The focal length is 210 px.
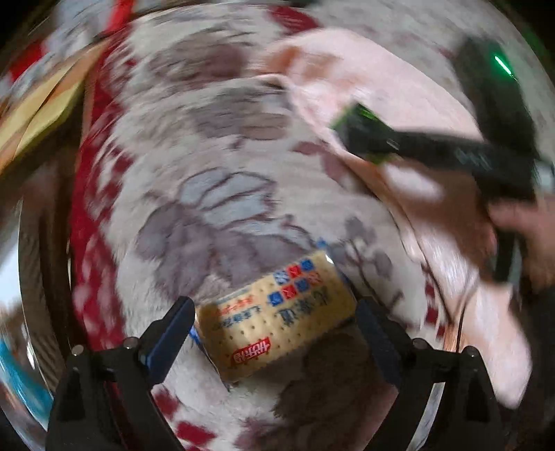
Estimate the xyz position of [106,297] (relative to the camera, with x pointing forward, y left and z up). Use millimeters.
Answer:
(130, 138, -48)

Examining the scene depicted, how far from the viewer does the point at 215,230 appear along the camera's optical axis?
16.9cm

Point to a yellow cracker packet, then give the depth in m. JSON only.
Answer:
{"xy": [274, 314], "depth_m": 0.136}

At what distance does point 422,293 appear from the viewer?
19.1cm

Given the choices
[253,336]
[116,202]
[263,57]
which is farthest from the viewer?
[263,57]

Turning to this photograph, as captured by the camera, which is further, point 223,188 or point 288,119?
point 288,119

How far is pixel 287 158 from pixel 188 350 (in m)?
0.207

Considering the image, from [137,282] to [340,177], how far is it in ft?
0.743

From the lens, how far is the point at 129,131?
0.656 ft

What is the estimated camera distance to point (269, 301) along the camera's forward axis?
13.9 cm

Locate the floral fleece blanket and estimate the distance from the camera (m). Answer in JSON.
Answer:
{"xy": [207, 166], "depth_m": 0.194}

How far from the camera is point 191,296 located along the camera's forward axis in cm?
13.8

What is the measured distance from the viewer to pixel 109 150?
0.188m

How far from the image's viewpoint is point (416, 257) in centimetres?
20.4

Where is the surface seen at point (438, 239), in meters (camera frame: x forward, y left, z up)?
(0.185, -0.182, 0.000)

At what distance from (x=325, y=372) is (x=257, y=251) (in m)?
0.112

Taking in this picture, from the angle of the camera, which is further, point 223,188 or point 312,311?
point 223,188

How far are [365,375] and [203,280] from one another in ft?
0.518

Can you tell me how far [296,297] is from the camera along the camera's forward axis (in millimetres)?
143
